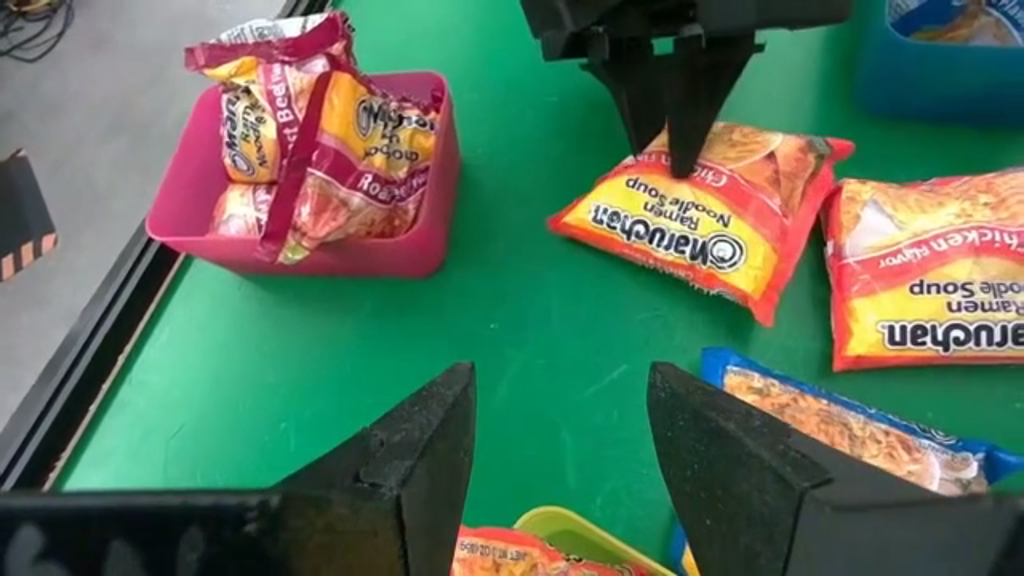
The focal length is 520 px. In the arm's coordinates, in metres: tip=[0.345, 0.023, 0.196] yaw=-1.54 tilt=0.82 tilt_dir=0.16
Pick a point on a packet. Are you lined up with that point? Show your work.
Packet: pixel (703, 216)
Spot straight below the gripper: (586, 485)
Error right in the image ~ 0.076 m
Error up in the image ~ 0.141 m
Image right, in the arm's axes = (cos(yaw), sin(yaw)) = (cos(-1.54), sin(-1.54)) = (0.031, -1.000)
Image up, in the arm's axes = (-sin(yaw), cos(yaw)) = (1.000, 0.031)
Move = error right * image right + error up * image up = 0.076 * (0.031, -1.000) + 0.141 * (1.000, 0.031) = (0.143, -0.072) m
Target = tip + move = (0.345, 0.023) + (0.143, -0.072) = (0.488, -0.049) m
Length of the move = sqrt(0.143**2 + (-0.072)**2) = 0.160 m
Lined up (within 0.02 m)? 0.160 >= 0.02, so no
